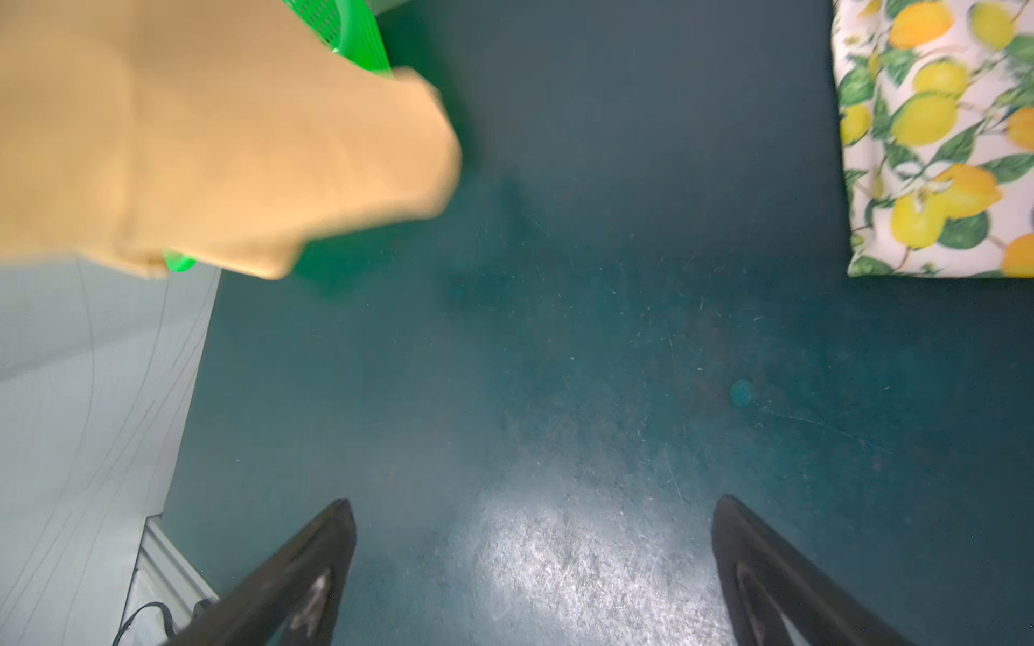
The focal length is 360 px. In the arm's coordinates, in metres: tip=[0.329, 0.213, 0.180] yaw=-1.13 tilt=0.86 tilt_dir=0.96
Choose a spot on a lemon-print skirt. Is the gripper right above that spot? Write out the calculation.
Lemon-print skirt: pixel (931, 63)
Going straight down, the gripper lands at: (652, 455)
Offset right in the image ≈ 0.154 m
Offset up in the image ≈ 0.177 m
Image right, in the arm's axes = (cos(yaw), sin(yaw)) = (cos(-1.13), sin(-1.13)) = (0.427, -0.904)
Image up, in the arm's axes = (-sin(yaw), cos(yaw)) = (0.904, 0.427)
Move = offset right × image right + offset up × image up = 0.154 × (0.427, -0.904) + 0.177 × (0.904, 0.427) = (0.226, -0.064) m
New position = tip + move = (0.329, 0.213) + (0.226, -0.064) = (0.555, 0.149) m
Length of the move = √(0.226² + (-0.064)²) = 0.235 m
Lined up (within 0.02 m)? 0.235 ≥ 0.02, so no
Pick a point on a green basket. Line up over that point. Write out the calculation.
Green basket: pixel (353, 28)
Going straight down, the gripper lands at: (652, 455)
Offset right in the image ≈ -0.213 m
Offset up in the image ≈ 0.345 m
Image right, in the arm's axes = (cos(yaw), sin(yaw)) = (cos(-1.13), sin(-1.13)) = (0.427, -0.904)
Image up, in the arm's axes = (-sin(yaw), cos(yaw)) = (0.904, 0.427)
Move = offset right × image right + offset up × image up = -0.213 × (0.427, -0.904) + 0.345 × (0.904, 0.427) = (0.221, 0.340) m
New position = tip + move = (0.329, 0.213) + (0.221, 0.340) = (0.550, 0.553) m
Length of the move = √(0.221² + 0.340²) = 0.406 m
Already lined up (within 0.02 m)? 0.406 ≥ 0.02, so no
